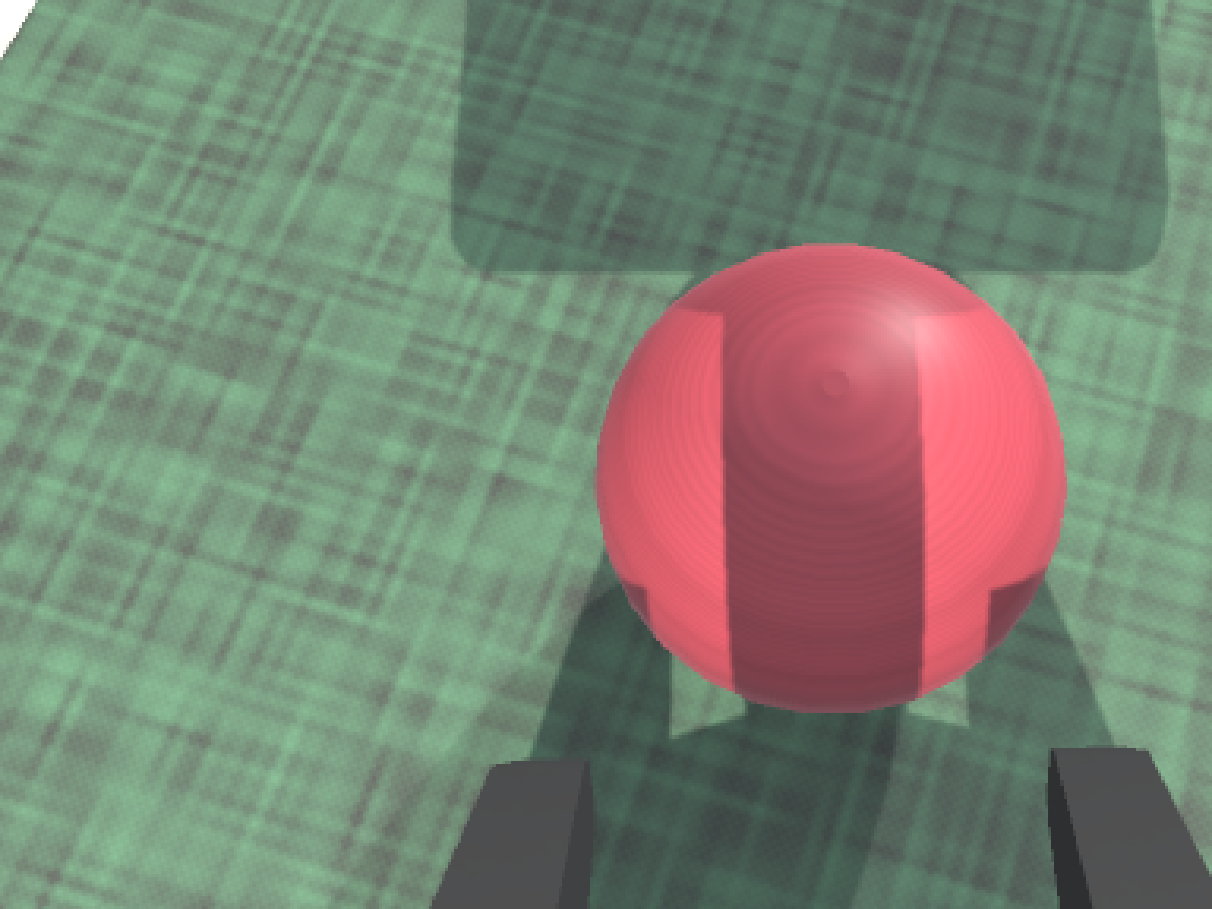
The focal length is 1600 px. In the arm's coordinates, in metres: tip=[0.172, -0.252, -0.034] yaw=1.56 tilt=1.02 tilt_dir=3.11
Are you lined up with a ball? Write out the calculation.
Ball: at (831, 478)
Spot straight below the gripper: (810, 887)
Error right in the picture ≈ 0.003 m
Error up in the picture ≈ 0.026 m
Picture right, in the arm's axes = (cos(yaw), sin(yaw)) = (cos(1.56), sin(1.56)) = (0.011, 1.000)
Picture up, in the arm's axes = (-sin(yaw), cos(yaw)) = (-1.000, 0.011)
Move = error right × picture right + error up × picture up = 0.003 × (0.011, 1.000) + 0.026 × (-1.000, 0.011) = (-0.026, 0.003) m
New position = tip + move = (0.172, -0.252) + (-0.026, 0.003) = (0.146, -0.249) m
Distance to move = √((-0.026)² + 0.003²) = 0.026 m
Lined up (within 0.02 m)? 0.026 ≥ 0.02, so no
